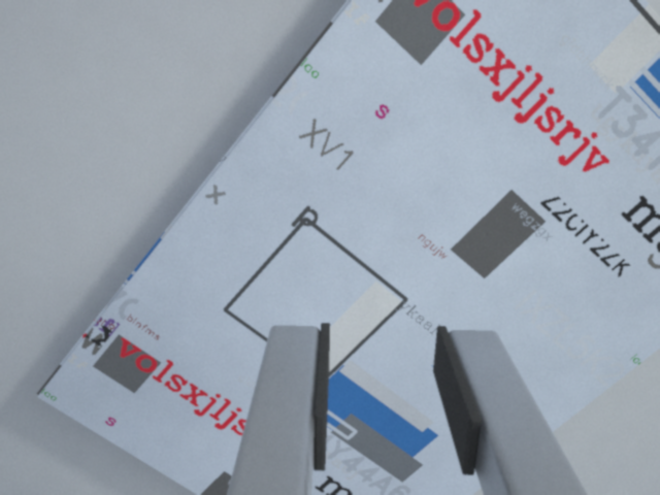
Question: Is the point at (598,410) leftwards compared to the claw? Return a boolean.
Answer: false

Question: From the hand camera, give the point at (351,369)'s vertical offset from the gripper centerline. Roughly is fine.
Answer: Moving 0.05 metres down aligns it.

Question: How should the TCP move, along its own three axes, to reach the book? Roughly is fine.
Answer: Should be 0.01 metres to the right, 0.00 metres up and 0.06 metres forward.

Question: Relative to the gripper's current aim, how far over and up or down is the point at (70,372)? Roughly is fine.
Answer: 0.10 metres to the left and 0.05 metres down in the tool frame.

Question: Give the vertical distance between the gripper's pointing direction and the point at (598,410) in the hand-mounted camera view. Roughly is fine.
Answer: Target offset 0.07 metres down.

